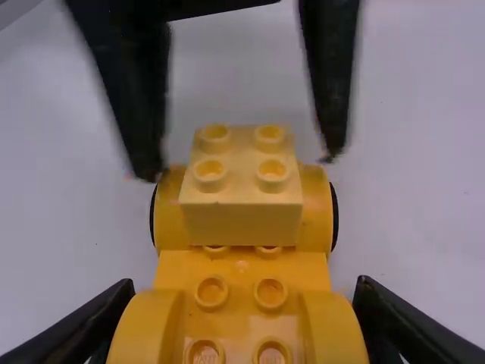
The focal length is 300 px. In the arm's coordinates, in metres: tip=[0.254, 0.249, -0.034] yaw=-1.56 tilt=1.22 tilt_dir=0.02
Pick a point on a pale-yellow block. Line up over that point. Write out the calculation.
Pale-yellow block: at (241, 196)
Where the gripper would land: (245, 294)
Gap right in the picture ≈ -0.001 m
Gap up in the picture ≈ 0.012 m
Picture right, in the arm's axes = (cos(yaw), sin(yaw)) = (cos(-1.56), sin(-1.56)) = (0.011, -1.000)
Picture up, in the arm's axes = (-sin(yaw), cos(yaw)) = (1.000, 0.011)
Move = gap right × picture right + gap up × picture up = -0.001 × (0.011, -1.000) + 0.012 × (1.000, 0.011) = (0.012, 0.001) m
Target = tip + move = (0.254, 0.249) + (0.012, 0.001) = (0.266, 0.250) m
Length of the move = √(0.012² + 0.001²) = 0.012 m
Already lined up (within 0.02 m)? 0.012 < 0.02, so yes
